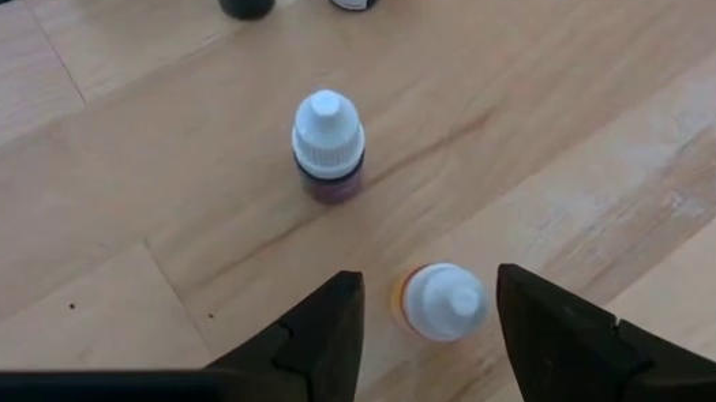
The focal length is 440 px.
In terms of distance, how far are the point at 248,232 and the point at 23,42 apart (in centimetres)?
9.3

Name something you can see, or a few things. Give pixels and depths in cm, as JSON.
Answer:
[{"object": "white cap", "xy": [439, 301], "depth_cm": 8.8}, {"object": "purple bottle", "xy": [326, 146], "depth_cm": 10.1}]

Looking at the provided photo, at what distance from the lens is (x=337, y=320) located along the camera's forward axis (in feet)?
0.245

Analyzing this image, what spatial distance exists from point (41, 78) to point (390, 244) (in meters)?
0.118

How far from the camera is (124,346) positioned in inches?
4.85

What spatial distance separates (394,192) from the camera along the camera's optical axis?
137mm

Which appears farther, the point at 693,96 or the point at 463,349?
the point at 693,96

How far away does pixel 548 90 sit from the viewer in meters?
0.149

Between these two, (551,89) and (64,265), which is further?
(551,89)

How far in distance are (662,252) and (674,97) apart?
0.058 meters

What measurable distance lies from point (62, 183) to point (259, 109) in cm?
6.0

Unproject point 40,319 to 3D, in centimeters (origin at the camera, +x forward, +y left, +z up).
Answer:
(12.4, 8.5, -3.2)

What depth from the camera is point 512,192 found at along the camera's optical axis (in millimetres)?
139

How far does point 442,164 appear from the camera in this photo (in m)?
0.140

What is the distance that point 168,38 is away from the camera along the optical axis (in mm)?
146

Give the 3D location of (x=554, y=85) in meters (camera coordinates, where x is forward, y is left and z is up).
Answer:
(0.149, -0.068, 0.040)

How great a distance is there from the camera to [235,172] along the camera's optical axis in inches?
5.38
